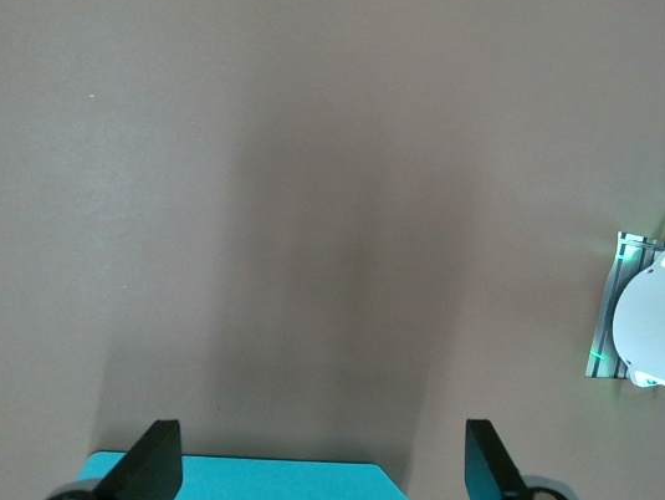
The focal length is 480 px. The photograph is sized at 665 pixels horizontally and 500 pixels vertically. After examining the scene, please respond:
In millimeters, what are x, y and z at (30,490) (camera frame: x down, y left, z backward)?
(219, 274, -449)

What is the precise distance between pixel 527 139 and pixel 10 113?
0.51m

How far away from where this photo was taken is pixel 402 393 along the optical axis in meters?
0.54

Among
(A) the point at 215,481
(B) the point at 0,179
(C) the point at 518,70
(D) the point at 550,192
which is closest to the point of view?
(B) the point at 0,179

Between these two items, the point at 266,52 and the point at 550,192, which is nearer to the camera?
the point at 266,52

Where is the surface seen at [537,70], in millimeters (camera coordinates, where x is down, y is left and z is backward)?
(-204, -232, -532)

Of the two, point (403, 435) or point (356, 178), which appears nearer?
point (356, 178)

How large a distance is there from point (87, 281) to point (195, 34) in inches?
9.49

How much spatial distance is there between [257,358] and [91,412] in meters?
0.16

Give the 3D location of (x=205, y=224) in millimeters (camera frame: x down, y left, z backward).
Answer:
(-24, 119, -458)

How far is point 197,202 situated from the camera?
0.45 m

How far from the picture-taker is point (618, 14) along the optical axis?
55.1 centimetres

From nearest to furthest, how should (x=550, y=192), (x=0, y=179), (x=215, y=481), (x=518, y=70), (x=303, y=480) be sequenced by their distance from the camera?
(x=0, y=179), (x=215, y=481), (x=303, y=480), (x=518, y=70), (x=550, y=192)

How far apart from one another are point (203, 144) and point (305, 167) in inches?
3.84

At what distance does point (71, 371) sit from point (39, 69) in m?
0.26

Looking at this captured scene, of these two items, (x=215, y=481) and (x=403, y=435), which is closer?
(x=215, y=481)

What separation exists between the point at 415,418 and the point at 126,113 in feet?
1.43

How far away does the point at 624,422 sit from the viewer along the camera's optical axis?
648 millimetres

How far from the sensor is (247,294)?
1.568 feet

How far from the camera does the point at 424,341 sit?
21.28 inches

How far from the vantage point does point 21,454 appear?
1.453ft

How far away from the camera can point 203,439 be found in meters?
0.49

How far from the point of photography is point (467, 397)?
568 millimetres
